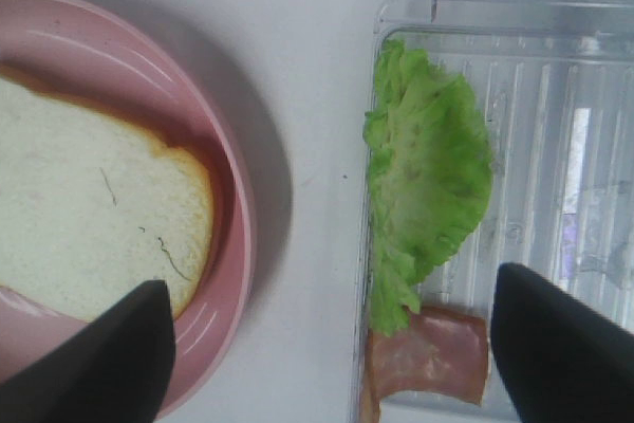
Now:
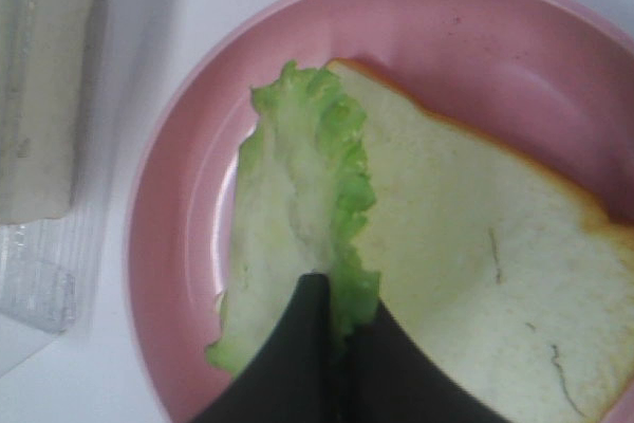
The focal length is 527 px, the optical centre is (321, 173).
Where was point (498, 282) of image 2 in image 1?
[115, 204]
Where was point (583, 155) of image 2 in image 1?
[166, 104]
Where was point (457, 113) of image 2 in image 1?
[81, 89]
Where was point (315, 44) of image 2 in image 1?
out of view
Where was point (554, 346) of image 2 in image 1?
[159, 238]
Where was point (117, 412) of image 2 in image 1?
out of view
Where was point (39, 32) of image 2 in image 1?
out of view
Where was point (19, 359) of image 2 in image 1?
out of view
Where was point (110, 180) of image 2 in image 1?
out of view
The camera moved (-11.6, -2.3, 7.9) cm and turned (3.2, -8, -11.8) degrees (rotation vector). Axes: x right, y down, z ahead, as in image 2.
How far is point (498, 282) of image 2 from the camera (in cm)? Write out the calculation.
Match in image 1: (115, 204)
Lens distortion: small
Corrected for the turn = (115, 204) rotated by (-3.2, 8, 11.8) degrees = (190, 198)
Parallax in x = 190 − 498 = -308 px
Pixels from centre = 190 − 321 = -131 px
Depth = (focal length × move right − pixels from centre × move ahead) ÷ parallax = (527 × (-11.6) − (-131) × 7.9) ÷ (-308) = (-6113.2 − (-1034.9)) ÷ (-308) = -5078.3 ÷ (-308) = 16.5 cm
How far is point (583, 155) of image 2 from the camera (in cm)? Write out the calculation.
Match in image 1: (166, 104)
Lens distortion: small
Corrected for the turn = (166, 104) rotated by (-3.2, 8, 11.8) degrees = (257, 113)
Parallax in x = 257 − 583 = -326 px
Pixels from centre = 257 − 321 = -64 px
Depth = (focal length × move right − pixels from centre × move ahead) ÷ parallax = (527 × (-11.6) − (-64) × 7.9) ÷ (-326) = (-6113.2 − (-505.6)) ÷ (-326) = -5607.6 ÷ (-326) = 17.2 cm
